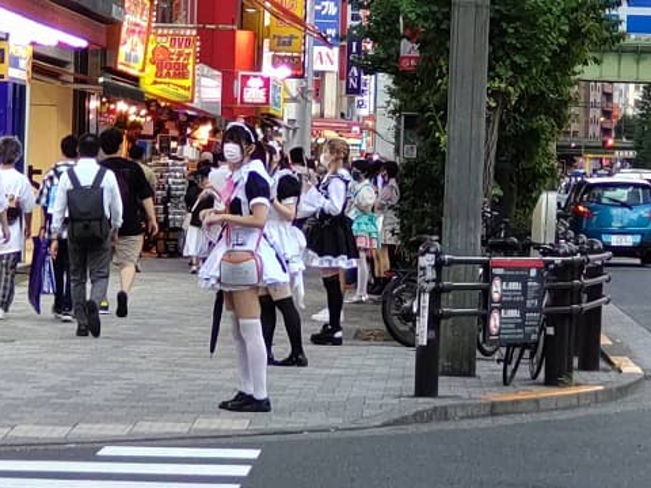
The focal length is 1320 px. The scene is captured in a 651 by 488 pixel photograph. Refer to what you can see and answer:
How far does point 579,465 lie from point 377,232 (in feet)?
28.1

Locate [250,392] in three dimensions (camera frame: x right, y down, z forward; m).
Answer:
(-0.49, 0.96, 8.54)

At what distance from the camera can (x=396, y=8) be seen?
13128mm

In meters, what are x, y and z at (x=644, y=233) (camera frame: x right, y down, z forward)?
(6.02, -0.19, 25.16)

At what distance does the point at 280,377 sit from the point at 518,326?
183 centimetres

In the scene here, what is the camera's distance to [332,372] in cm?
1039

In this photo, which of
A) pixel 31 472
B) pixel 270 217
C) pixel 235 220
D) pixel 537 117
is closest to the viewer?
pixel 31 472

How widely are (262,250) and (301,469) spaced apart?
1.78 metres

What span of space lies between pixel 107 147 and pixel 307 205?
83.5 inches

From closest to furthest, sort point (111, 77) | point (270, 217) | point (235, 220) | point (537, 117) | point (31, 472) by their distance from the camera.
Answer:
point (31, 472)
point (235, 220)
point (270, 217)
point (537, 117)
point (111, 77)

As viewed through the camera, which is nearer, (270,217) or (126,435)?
(126,435)

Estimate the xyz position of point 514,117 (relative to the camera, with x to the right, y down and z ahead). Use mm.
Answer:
(2122, -1423, 14921)

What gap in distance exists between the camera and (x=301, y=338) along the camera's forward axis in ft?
38.1

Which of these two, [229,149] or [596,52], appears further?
[596,52]

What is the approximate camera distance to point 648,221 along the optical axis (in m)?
25.3

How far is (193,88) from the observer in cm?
2657

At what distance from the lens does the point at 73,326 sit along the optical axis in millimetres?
12715

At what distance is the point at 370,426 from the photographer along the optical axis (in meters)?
8.29

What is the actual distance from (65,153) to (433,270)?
5.46 meters

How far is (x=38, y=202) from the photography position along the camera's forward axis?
1378 cm

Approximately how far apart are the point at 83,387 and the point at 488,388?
293 cm

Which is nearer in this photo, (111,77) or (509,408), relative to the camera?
(509,408)

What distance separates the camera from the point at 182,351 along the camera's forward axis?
1126 cm
